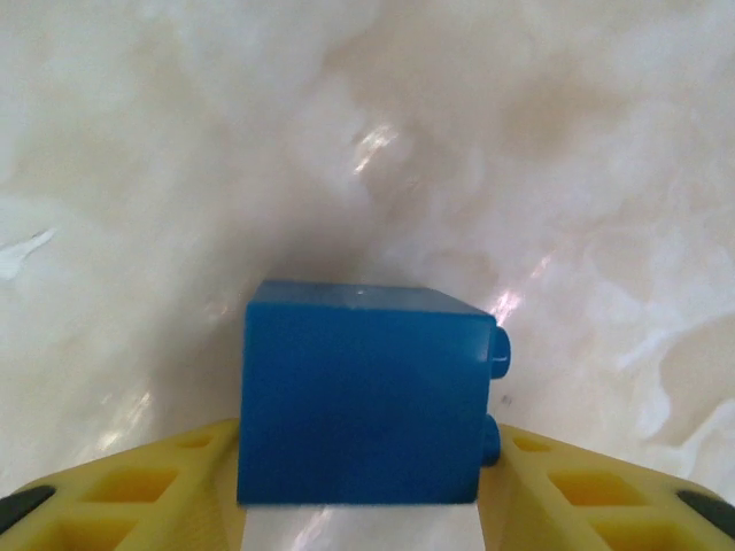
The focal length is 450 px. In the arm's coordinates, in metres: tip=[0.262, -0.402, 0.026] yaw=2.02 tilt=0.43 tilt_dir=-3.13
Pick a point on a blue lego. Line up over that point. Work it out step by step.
Blue lego: at (365, 379)
Where the gripper would land: (363, 444)
Error right in the image ~ -0.005 m
Error up in the image ~ 0.020 m
Image right, in the arm's axes = (cos(yaw), sin(yaw)) = (cos(2.02), sin(2.02)) = (-0.434, 0.901)
Image up, in the arm's axes = (-sin(yaw), cos(yaw)) = (-0.901, -0.434)
Move = error right * image right + error up * image up = -0.005 * (-0.434, 0.901) + 0.020 * (-0.901, -0.434) = (-0.016, -0.013) m
Goal = tip + move = (0.262, -0.402) + (-0.016, -0.013) = (0.246, -0.415) m
Distance to move = sqrt((-0.016)**2 + (-0.013)**2) = 0.021 m
Already lined up (within 0.02 m)? 0.021 >= 0.02, so no
